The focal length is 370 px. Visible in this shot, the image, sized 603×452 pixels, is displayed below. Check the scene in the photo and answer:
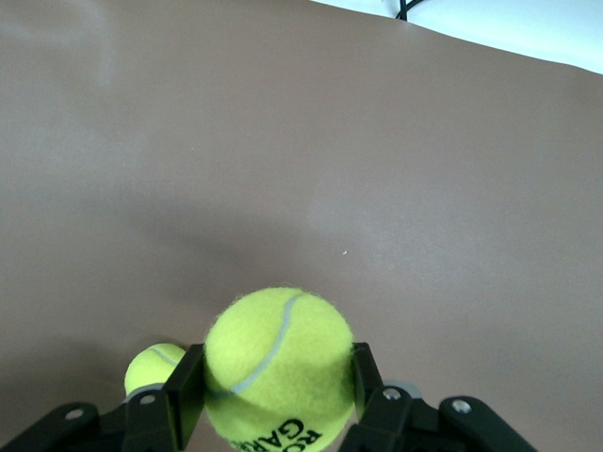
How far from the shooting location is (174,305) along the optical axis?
413 mm

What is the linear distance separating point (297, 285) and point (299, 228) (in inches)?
2.51

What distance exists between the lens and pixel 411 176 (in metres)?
0.399

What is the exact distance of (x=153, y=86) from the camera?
0.422 meters

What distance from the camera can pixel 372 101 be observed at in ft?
1.328

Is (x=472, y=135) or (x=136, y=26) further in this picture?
(x=136, y=26)

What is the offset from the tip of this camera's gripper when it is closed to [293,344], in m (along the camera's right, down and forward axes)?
(0.007, -0.018, -0.034)

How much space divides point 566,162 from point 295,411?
0.412 m

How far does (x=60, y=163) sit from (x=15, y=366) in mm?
245

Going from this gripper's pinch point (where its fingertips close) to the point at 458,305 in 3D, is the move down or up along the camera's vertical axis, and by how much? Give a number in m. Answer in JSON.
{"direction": "down", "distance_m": 0.025}

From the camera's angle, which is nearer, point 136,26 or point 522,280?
point 522,280

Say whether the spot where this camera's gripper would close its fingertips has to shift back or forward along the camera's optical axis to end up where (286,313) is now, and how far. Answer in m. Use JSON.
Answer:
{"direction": "back", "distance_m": 0.024}

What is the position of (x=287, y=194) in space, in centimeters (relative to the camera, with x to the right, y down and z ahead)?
(-1.8, -3.7, 40.8)

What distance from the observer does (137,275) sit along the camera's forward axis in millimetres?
417

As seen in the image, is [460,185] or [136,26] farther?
[136,26]

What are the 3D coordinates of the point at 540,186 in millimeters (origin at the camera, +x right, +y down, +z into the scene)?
(255, -44, 390)

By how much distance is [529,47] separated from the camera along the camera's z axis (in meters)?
0.396

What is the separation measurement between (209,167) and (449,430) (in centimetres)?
37.0

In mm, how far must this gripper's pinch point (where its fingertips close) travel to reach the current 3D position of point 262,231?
254

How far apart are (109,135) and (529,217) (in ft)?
1.581

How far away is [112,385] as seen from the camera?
416 mm

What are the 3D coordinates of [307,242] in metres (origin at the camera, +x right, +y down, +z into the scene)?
(0.004, 0.017, 0.405)

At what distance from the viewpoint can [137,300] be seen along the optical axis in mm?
416

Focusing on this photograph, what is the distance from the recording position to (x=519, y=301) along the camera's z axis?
388 millimetres

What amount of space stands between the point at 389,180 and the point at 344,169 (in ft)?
0.168
